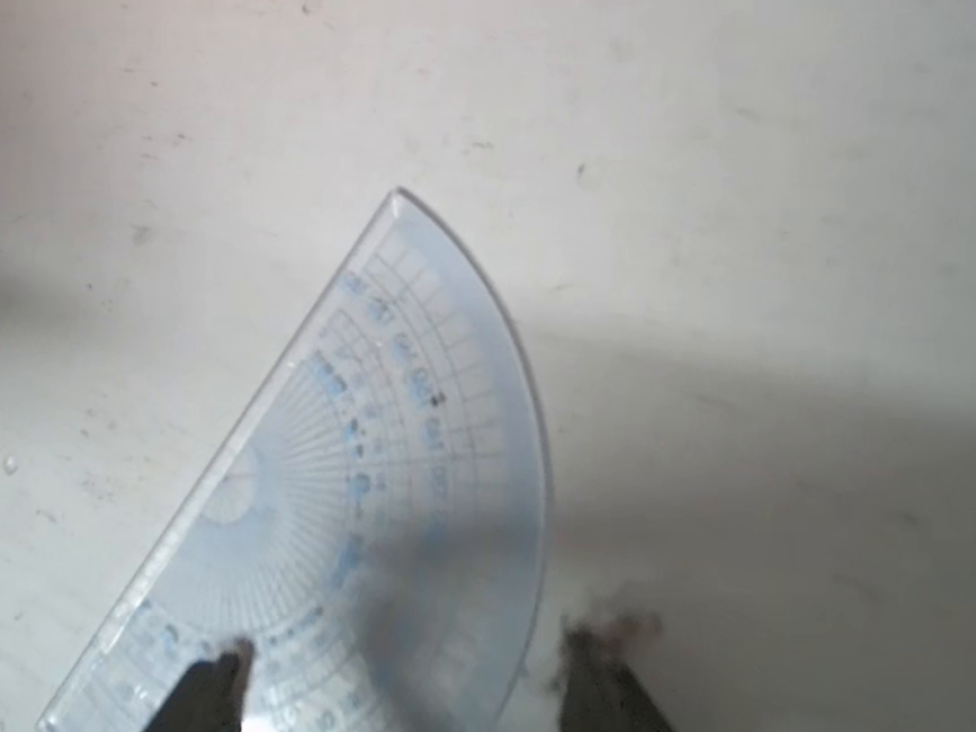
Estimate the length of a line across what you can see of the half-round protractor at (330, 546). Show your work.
Actual size ≈ 5.6 cm
Edges: (210, 467), (517, 671)
Apparent size = √((517 - 210)² + (671 - 467)²) = 369 px
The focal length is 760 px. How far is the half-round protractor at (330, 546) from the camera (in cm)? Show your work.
Depth = focal length × actual size / apparent size = 760 × 5.6 / 369 = 11.5 cm
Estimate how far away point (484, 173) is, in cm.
11.5
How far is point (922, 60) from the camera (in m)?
0.10
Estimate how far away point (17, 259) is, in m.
0.15
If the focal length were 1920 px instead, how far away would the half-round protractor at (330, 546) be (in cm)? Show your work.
Depth = focal length × actual size / apparent size = 1920 × 5.6 / 369 = 29.1 cm
